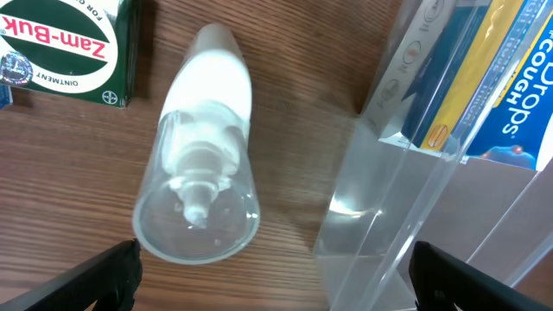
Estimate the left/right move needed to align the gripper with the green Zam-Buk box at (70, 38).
Left: 0.102 metres

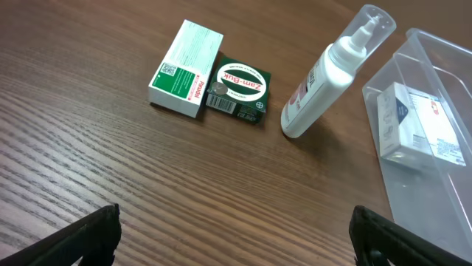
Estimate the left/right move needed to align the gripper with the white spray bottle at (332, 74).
Right: 0.081 metres

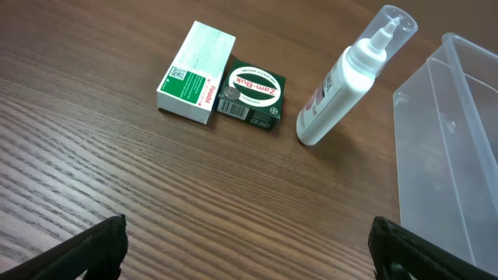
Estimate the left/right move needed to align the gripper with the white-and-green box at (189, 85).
Left: 0.055 metres

